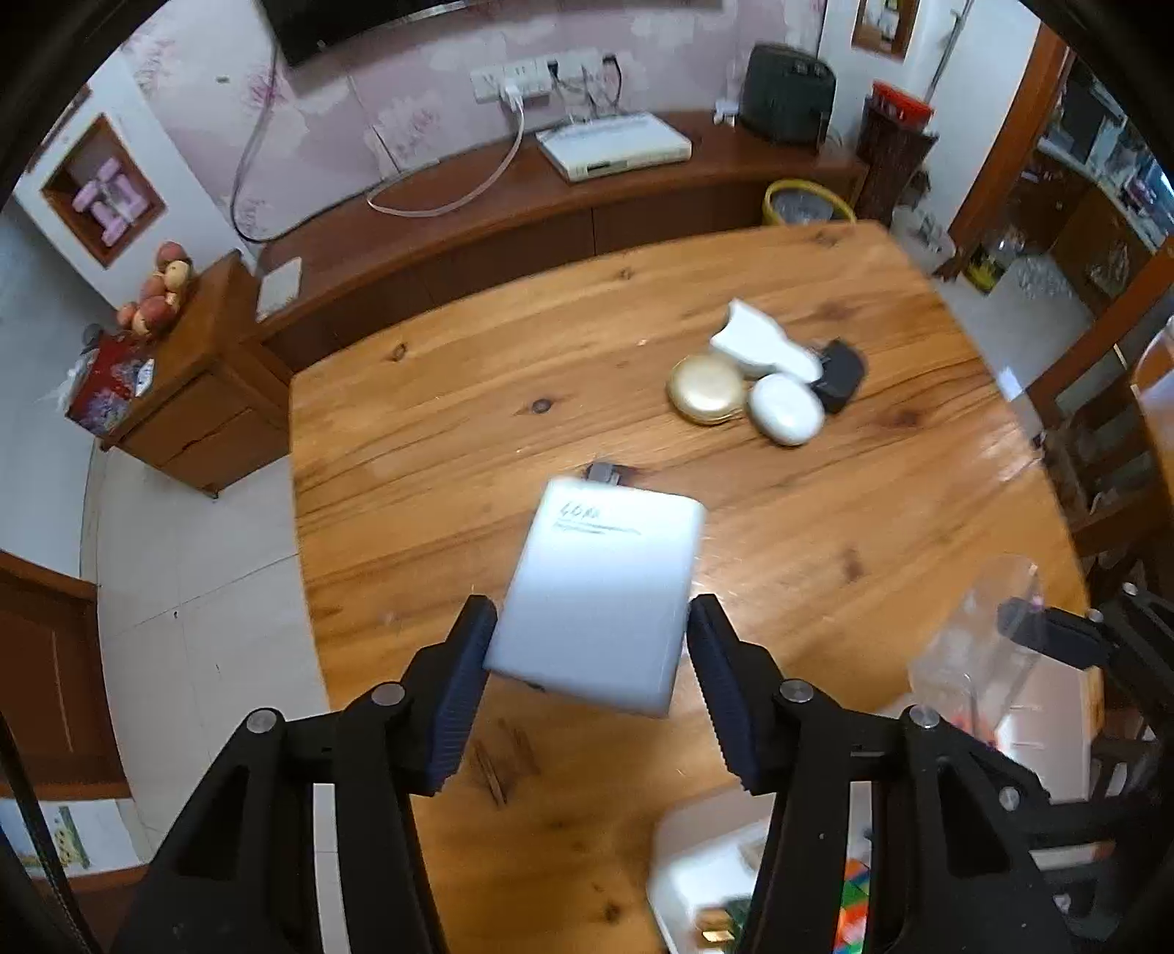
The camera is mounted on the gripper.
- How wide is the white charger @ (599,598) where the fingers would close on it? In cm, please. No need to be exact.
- About 4 cm.
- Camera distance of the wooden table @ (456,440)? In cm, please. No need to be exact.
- About 31 cm.
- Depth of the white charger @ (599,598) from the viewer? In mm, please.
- About 106 mm.
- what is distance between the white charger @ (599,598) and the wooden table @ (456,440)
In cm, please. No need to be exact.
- About 23 cm.
